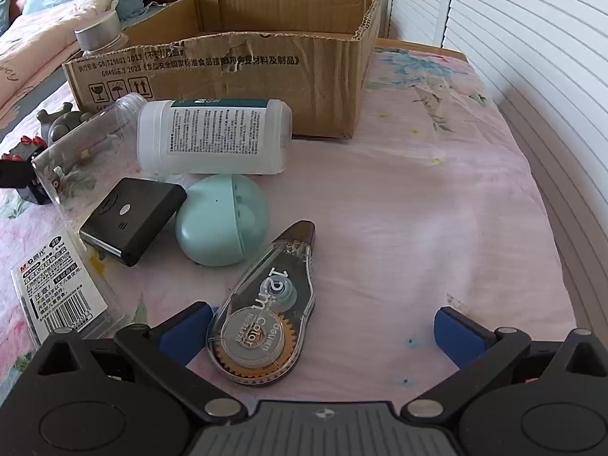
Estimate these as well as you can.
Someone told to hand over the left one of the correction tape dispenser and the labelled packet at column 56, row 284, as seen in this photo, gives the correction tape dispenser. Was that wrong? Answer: Yes
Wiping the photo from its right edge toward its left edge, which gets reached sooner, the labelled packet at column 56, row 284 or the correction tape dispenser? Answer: The correction tape dispenser
